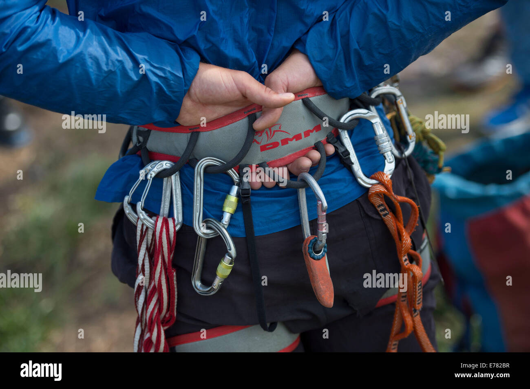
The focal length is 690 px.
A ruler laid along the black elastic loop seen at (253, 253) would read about 21 cm.
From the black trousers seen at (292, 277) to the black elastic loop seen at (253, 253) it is 6 cm.
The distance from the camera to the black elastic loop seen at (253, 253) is 85 cm.
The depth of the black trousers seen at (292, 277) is 88 cm.
